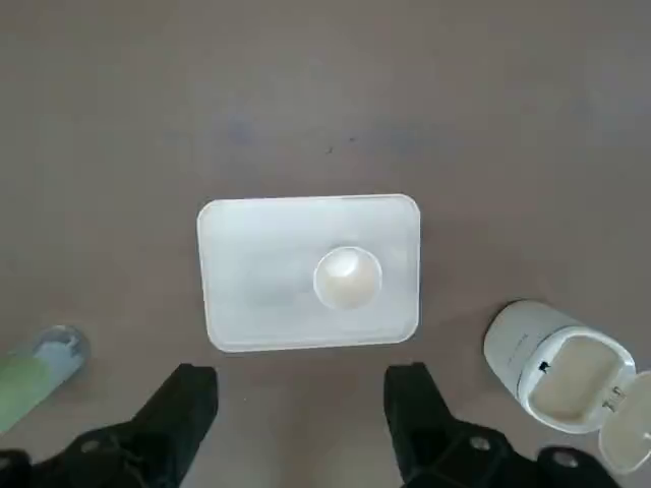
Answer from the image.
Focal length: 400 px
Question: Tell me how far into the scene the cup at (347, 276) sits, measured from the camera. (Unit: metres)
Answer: 0.560

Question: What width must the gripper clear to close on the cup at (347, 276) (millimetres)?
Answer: 96

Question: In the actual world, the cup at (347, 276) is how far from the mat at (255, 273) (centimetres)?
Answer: 12.9

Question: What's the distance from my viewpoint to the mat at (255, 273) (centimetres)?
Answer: 55.2

